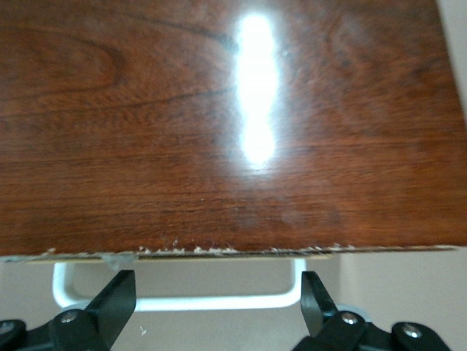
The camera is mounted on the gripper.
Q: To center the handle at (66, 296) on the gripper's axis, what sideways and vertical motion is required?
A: The gripper should go 10.6 cm left and 2.1 cm down.
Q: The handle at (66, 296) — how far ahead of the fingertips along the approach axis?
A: About 2.6 cm along the axis.
